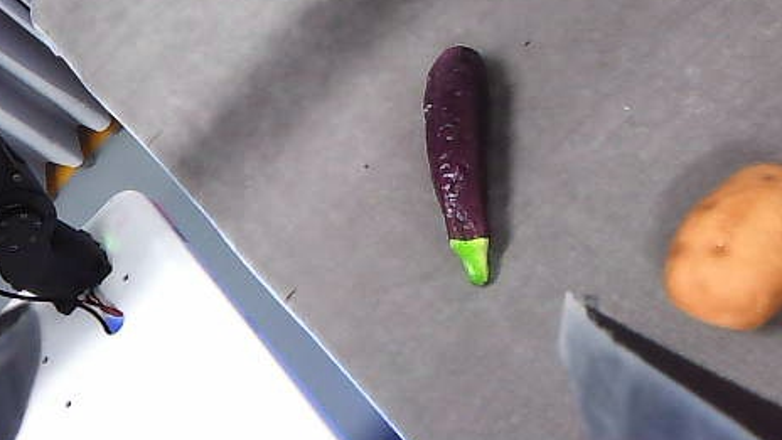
(1) After rotating the photo 90 degrees clockwise, is the potato lower or higher than the eggplant?
Solution: lower
(2) Which appears later when sweeping across the photo from left to right, the potato or the eggplant?
Solution: the potato
(3) Which has less clearance from the photo's top edge, the potato or the eggplant?
Solution: the eggplant
